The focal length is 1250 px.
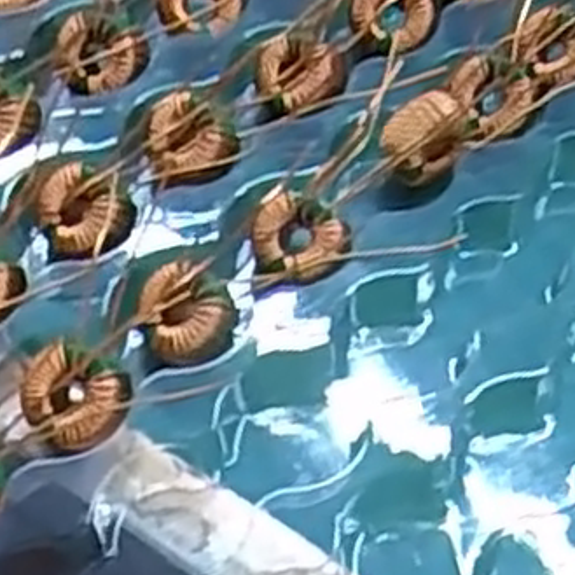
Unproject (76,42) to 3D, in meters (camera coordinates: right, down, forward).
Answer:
(-0.052, -0.060, 0.317)

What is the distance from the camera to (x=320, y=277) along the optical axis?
11.10 inches

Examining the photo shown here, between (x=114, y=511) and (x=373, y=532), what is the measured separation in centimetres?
5.4

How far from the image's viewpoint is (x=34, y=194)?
292mm

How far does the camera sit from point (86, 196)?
0.959 ft

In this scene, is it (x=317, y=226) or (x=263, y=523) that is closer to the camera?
(x=263, y=523)

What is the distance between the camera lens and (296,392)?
10.83 inches

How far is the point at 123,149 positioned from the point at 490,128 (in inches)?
3.49

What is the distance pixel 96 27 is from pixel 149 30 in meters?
0.01

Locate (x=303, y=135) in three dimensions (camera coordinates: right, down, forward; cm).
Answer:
(0.4, -3.6, 30.3)

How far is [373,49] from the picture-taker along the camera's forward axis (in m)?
0.32

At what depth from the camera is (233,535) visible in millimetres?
259

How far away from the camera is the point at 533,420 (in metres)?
0.27

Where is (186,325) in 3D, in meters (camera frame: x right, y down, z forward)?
(-0.022, 0.008, 0.273)

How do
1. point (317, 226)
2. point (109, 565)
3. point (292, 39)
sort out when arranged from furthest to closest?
point (292, 39) > point (317, 226) > point (109, 565)

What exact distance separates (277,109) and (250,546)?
0.11m

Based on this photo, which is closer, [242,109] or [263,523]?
[263,523]

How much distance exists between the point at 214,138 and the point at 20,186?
4.6cm

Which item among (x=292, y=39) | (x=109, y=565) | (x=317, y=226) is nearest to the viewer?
(x=109, y=565)

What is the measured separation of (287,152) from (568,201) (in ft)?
0.24

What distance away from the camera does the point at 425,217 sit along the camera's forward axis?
0.951 feet

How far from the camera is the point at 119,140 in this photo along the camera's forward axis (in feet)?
0.99
